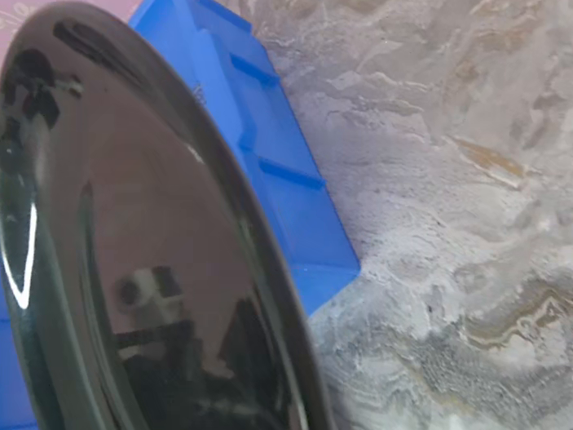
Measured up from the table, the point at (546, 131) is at 0 millimeters.
